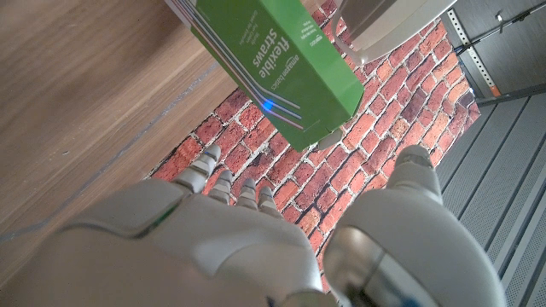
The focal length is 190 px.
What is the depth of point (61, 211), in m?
0.341
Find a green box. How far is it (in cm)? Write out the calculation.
Position in the image: (262, 37)
Edges: (235, 79), (308, 15)
Apparent size = √((308 − 235)² + (79 − 15)²) = 97 px
True size ≈ 8.8 cm
Distance from the camera = focal length × true size / apparent size = 190 × 8.8 / 97 = 17.2 cm
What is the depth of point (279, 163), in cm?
69.6
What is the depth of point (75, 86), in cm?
18.1
